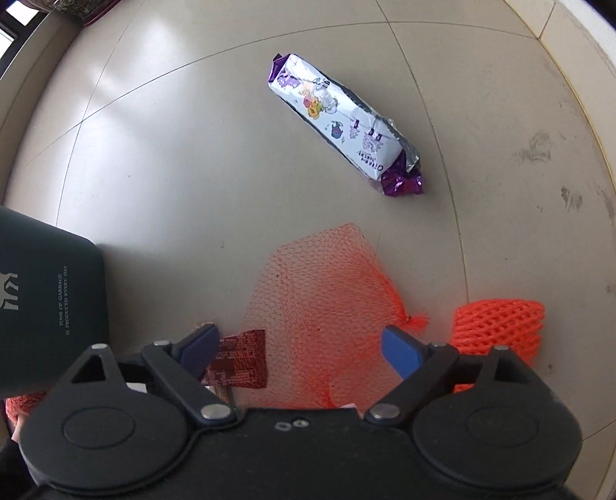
<question>Which lies at a shorter distance from the camera: pixel column 489, row 269 or pixel column 195, row 221?</question>
<answer>pixel column 489, row 269</answer>
<question>distance from camera to pixel column 275, row 192?</question>
<answer>253 mm</answer>
<question>Give the 3D distance separating pixel column 489, row 209 and pixel column 489, row 269.</question>
<answer>55 mm</answer>
<question>What is the distance between the camera and pixel column 360, row 297?</question>
<answer>223 mm</answer>
<question>Is pixel column 335, row 184 out past 100 mm from the camera? Write 1 for yes and 0 for no.</question>
<answer>1</answer>
<question>Say how far pixel column 195, row 221 is from pixel column 258, row 289.</question>
<answer>96 mm</answer>
<question>In three-dimensional space, how far apart are pixel column 360, row 297 and pixel column 275, row 192?</question>
<answer>120 mm</answer>
<question>how about pixel column 258, row 289, is it farther than 160 mm from the camera
Write 1 for yes and 0 for no.</question>
<answer>1</answer>
